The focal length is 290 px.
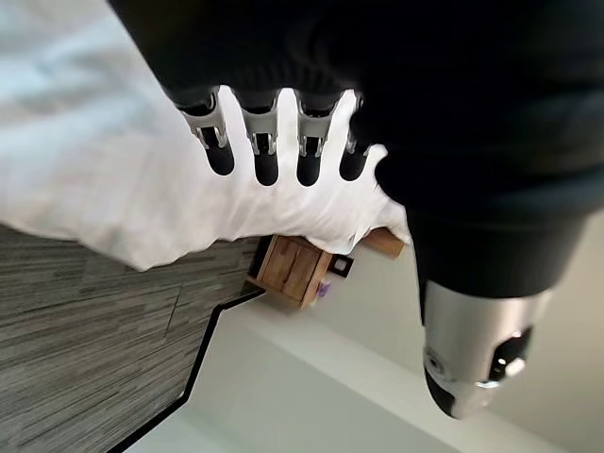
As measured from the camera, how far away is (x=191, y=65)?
0.078 meters

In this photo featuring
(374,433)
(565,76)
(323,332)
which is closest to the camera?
(565,76)

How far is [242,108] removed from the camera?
13.0cm

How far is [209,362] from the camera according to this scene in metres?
1.477

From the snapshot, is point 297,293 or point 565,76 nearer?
point 565,76

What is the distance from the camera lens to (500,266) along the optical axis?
0.077 m

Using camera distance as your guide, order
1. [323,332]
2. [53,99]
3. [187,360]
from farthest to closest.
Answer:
[323,332], [187,360], [53,99]

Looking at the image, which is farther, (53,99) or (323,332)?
(323,332)

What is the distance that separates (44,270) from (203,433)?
1072 mm

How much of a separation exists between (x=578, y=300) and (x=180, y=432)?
197.3 cm

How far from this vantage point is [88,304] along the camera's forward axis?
0.847 meters

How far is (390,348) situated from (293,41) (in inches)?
70.62

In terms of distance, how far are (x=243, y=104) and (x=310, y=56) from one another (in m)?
0.064

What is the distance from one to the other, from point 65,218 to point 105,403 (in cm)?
115.6

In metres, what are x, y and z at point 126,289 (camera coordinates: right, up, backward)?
(-0.579, -0.147, -0.949)

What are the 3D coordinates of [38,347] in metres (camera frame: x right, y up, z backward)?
(-0.701, -0.271, -0.767)

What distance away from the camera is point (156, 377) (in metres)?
1.264

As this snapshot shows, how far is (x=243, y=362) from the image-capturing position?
4.657ft

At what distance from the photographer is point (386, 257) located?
5.510ft

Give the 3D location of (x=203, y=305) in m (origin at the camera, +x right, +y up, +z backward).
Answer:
(-0.484, -0.286, -1.368)

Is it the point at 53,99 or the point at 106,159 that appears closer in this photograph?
the point at 53,99

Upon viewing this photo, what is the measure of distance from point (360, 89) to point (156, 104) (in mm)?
196

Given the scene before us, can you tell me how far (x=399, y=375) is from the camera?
1.561m
